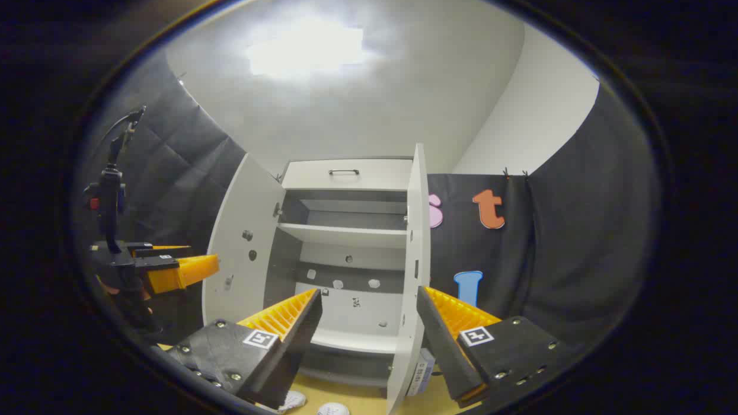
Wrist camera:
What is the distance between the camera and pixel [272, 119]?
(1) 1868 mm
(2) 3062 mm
(1)
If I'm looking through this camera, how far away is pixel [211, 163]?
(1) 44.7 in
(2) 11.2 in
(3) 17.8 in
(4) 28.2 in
(4)
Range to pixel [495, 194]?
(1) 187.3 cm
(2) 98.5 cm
(2)
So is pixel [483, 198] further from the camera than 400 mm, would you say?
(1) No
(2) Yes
(2)
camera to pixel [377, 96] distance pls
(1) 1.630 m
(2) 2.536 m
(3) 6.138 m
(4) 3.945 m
(1)
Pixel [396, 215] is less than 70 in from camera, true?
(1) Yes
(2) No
(1)
